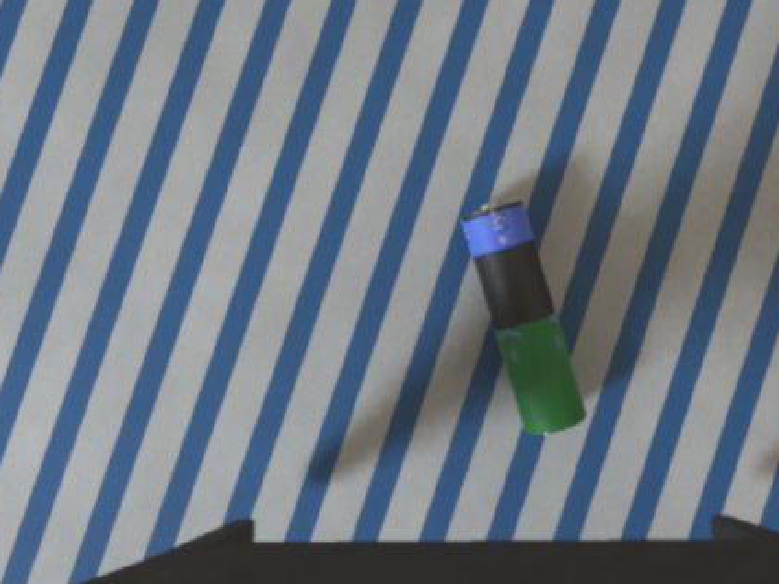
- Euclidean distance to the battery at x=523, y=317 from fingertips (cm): 4.7
